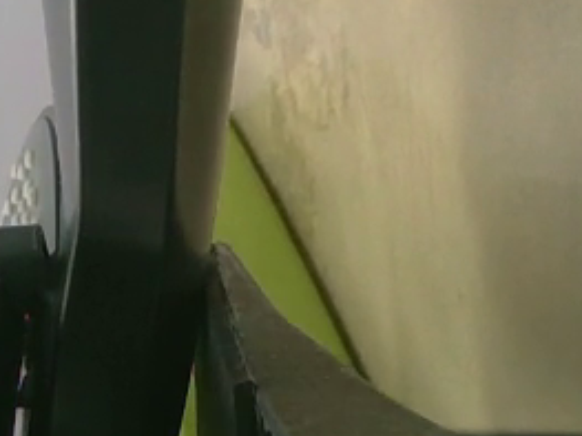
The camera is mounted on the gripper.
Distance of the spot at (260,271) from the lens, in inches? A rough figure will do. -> around 14 inches
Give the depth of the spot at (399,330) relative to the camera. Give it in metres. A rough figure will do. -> around 0.30 metres
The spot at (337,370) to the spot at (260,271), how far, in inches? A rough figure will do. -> around 10 inches
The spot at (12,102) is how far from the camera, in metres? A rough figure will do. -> around 0.63 metres
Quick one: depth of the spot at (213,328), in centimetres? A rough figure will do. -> around 11 centimetres
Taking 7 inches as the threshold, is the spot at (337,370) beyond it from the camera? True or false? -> false
